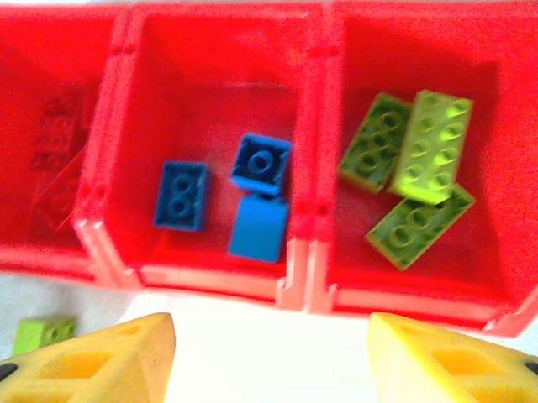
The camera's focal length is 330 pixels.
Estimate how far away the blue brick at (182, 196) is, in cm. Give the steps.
Physical size ≈ 4.8 cm
Endpoints: (178, 229), (187, 162)
Apparent size = √((187 - 178)² + (229 - 162)²) = 68 px
Depth = focal length · physical size / apparent size = 330 · 4.8 / 68 = 23.3 cm
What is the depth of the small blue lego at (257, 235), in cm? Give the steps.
Physical size ≈ 4.1 cm
Endpoints: (252, 258), (266, 197)
Apparent size = √((266 - 252)² + (258 - 197)²) = 63 px
Depth = focal length · physical size / apparent size = 330 · 4.1 / 63 = 21.5 cm
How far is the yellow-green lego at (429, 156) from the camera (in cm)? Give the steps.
Physical size ≈ 6.8 cm
Endpoints: (418, 200), (446, 95)
Apparent size = √((446 - 418)² + (200 - 95)²) = 109 px
Depth = focal length · physical size / apparent size = 330 · 6.8 / 109 = 20.6 cm
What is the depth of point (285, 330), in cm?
23.1
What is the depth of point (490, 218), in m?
0.20
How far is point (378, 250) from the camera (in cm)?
22.9
